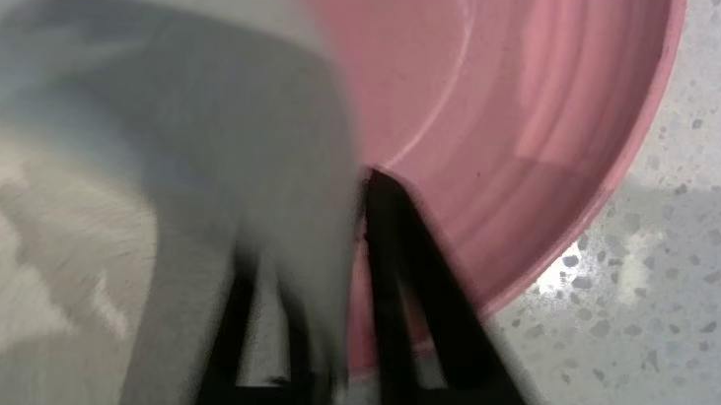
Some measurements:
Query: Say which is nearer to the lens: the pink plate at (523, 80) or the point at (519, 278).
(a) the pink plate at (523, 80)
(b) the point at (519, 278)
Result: b
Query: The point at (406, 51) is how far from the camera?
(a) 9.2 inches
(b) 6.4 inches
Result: b
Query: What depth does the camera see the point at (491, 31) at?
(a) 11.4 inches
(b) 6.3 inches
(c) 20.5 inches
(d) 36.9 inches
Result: b
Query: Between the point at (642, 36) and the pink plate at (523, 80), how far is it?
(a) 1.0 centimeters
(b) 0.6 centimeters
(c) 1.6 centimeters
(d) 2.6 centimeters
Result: d
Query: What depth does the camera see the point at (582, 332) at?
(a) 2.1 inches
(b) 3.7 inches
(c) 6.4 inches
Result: c
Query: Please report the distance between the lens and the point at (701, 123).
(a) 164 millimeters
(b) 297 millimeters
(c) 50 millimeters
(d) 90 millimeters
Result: a
